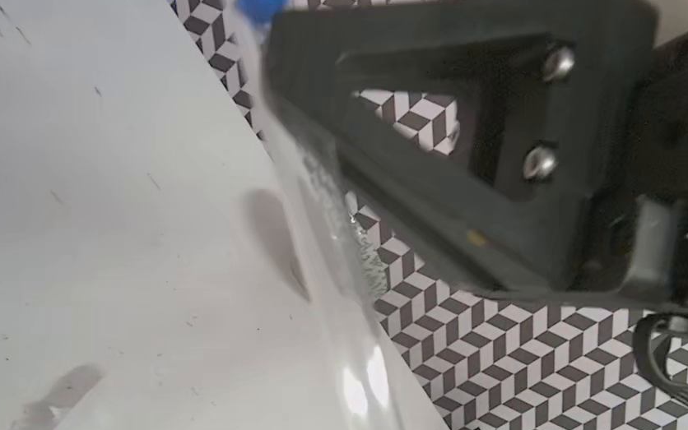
Input: What is the distance between the camera and point (110, 165)?
Output: 0.423 m
Input: What is the distance between the camera and point (597, 74)?
Output: 0.127 m
Input: What is the distance between the camera and point (211, 57)?
Output: 0.743 m
Input: What is the distance between the camera and point (644, 391)?
Output: 0.608 m
Input: What is the distance between the camera and point (95, 150)?
Output: 0.421 m
Input: What is the distance between the camera and point (536, 209)?
Output: 0.122 m
Input: I want to know how far point (226, 118) is from the camera.
Output: 0.642 m
